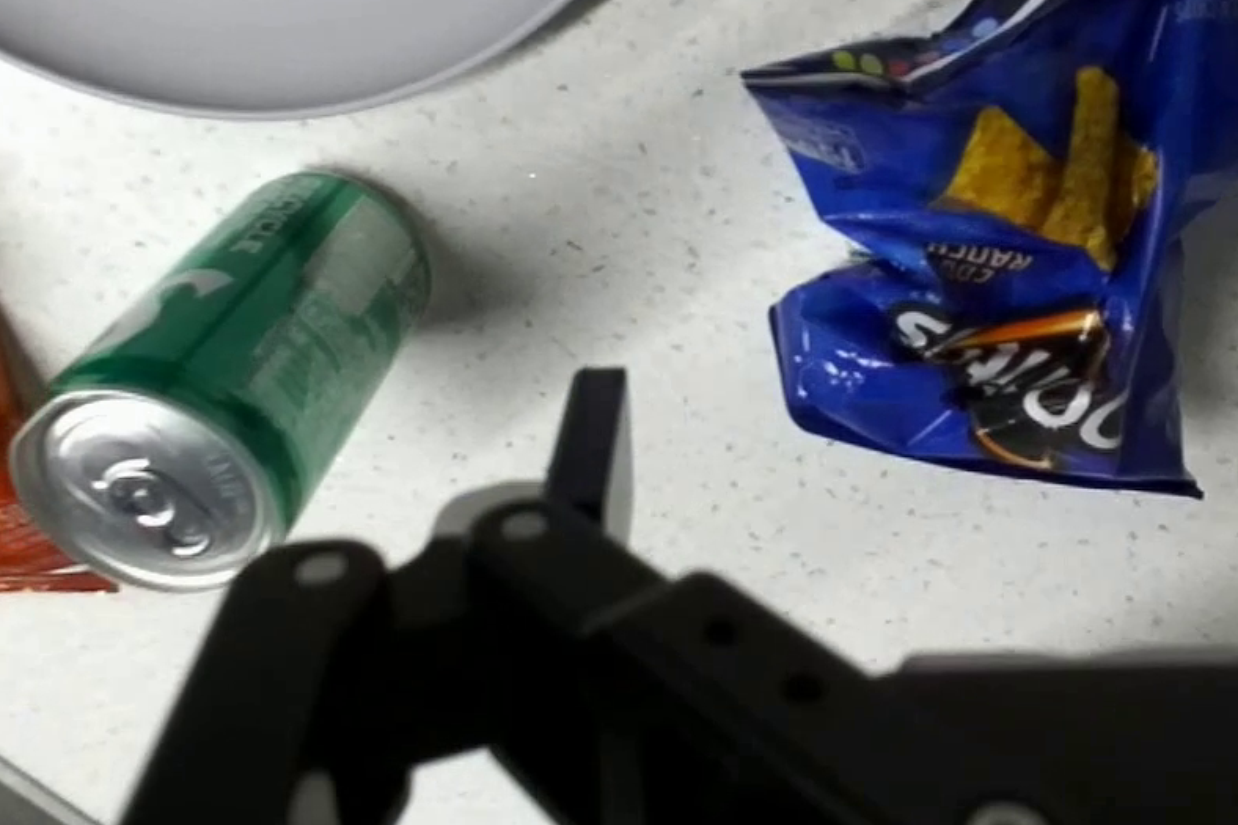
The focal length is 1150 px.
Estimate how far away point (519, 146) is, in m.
0.301
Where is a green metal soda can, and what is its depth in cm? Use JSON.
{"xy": [250, 352], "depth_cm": 24.0}
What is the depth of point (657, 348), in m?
0.327
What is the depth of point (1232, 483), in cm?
32.6
